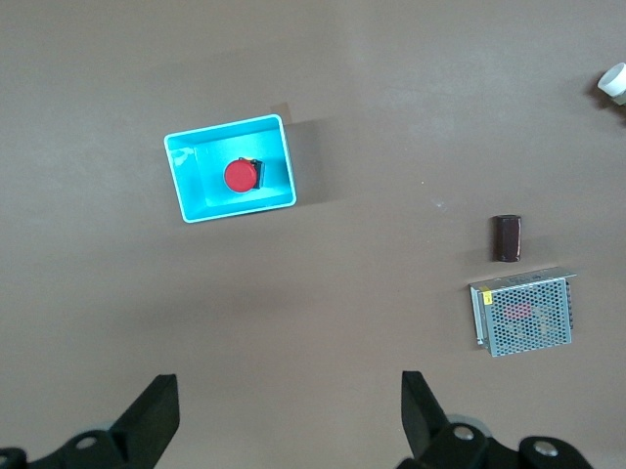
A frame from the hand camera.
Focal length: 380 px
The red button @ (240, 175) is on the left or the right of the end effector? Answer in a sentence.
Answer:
With the gripper as reference, the red button @ (240, 175) sits to the left.
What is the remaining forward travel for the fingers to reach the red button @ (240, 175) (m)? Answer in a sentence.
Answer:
Depth-wise, along the approach, the red button @ (240, 175) lies in front of the fingers by 0.294 meters.
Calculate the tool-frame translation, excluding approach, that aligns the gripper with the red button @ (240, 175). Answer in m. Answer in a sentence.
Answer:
Move the gripper 0.080 meters to the left and 0.112 meters up.
